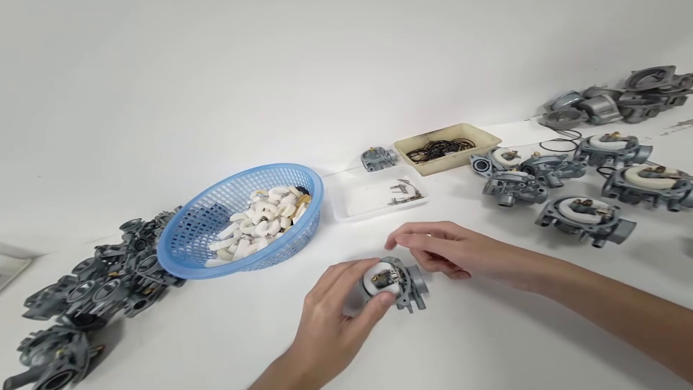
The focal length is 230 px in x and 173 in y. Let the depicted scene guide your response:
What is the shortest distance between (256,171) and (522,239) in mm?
484

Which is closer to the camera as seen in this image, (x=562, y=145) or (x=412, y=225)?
(x=412, y=225)

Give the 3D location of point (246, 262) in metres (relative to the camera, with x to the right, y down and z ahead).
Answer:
(-0.127, 0.111, 0.307)

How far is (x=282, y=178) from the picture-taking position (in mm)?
479

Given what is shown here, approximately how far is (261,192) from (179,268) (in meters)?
0.232

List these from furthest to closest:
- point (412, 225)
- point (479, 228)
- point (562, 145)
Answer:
point (562, 145) → point (479, 228) → point (412, 225)

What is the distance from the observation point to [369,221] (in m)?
0.403

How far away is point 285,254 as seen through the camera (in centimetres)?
36.4

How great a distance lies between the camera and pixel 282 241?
0.314m

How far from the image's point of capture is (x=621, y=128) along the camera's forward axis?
40.7cm

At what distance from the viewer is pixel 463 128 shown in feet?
1.620

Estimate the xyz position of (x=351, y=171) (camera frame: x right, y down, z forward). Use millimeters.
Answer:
(12, -73, 536)

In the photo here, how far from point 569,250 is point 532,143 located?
0.289 metres

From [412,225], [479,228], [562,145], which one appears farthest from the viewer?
[562,145]

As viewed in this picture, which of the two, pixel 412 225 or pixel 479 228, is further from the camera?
pixel 479 228

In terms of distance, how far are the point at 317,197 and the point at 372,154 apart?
19.3 cm

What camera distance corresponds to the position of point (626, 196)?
30.6 centimetres

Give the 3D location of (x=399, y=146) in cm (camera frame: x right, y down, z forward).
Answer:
(11.9, -14.4, 49.3)

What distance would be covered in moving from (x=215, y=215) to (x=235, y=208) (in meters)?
0.043

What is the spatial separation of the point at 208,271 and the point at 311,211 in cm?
16.1

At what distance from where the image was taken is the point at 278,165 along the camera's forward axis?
46.2cm

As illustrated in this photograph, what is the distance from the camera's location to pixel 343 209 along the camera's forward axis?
451 millimetres
